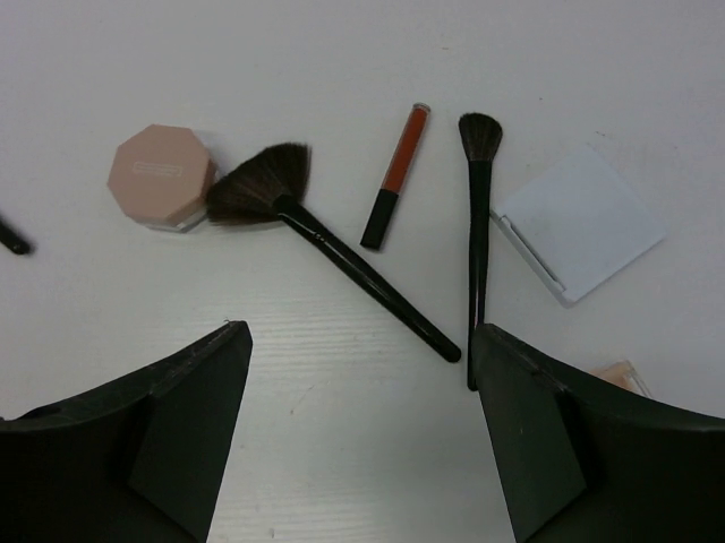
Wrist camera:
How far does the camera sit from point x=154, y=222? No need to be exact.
0.28 m.
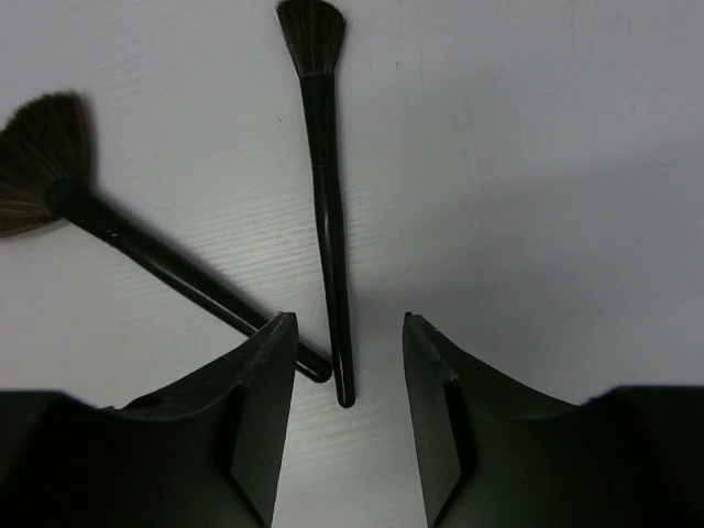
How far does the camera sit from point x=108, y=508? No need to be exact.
0.05 m.
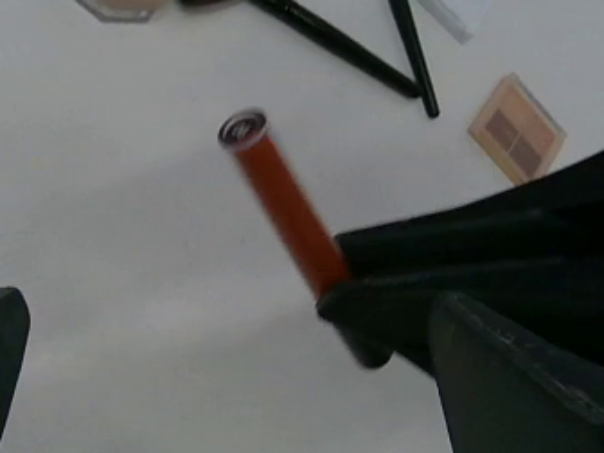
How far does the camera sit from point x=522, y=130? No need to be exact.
0.54 m.
